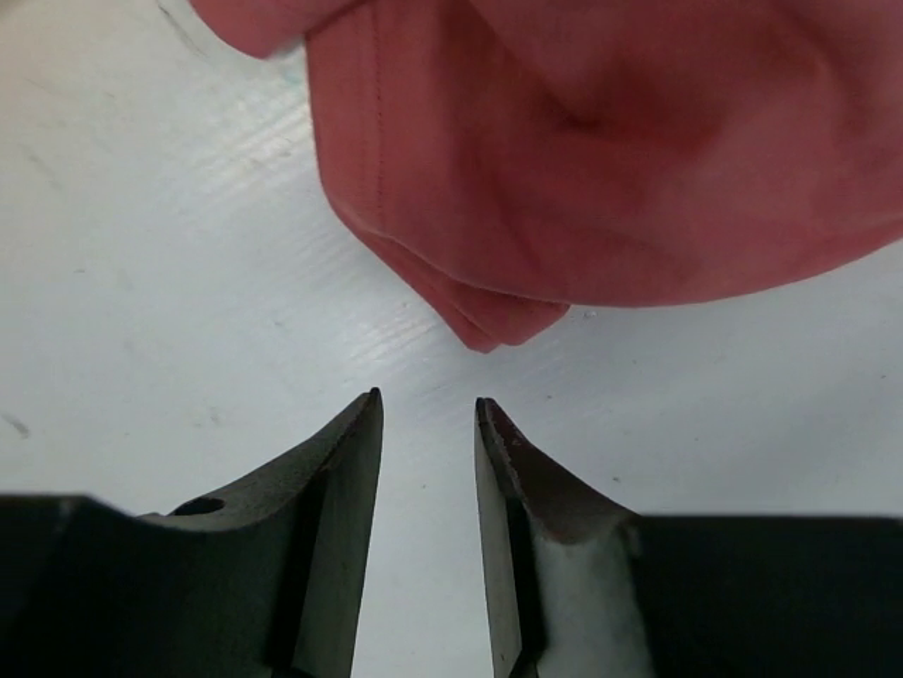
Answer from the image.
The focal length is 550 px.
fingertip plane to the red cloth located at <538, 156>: 6.0 centimetres
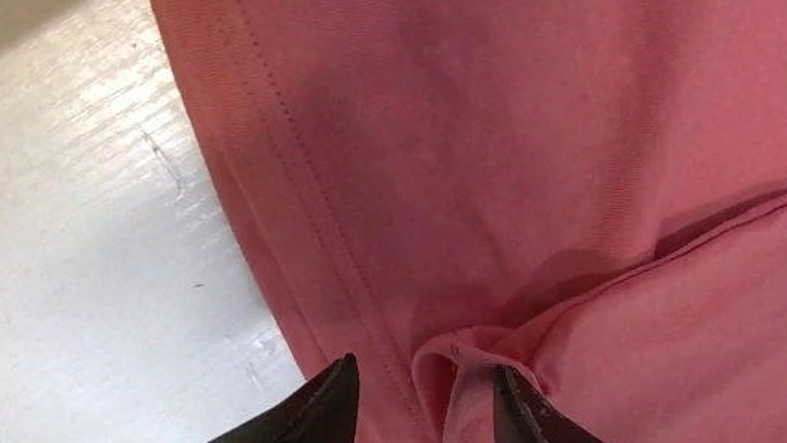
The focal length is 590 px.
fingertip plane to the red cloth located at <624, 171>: 5.6 centimetres
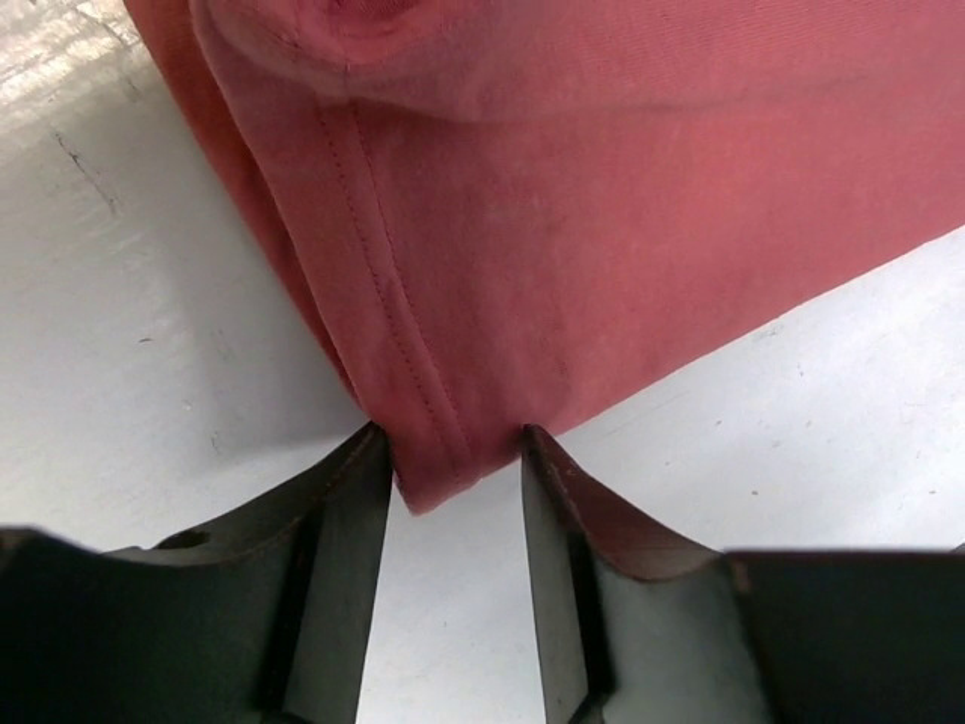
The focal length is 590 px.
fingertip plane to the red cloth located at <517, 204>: 3.0 centimetres
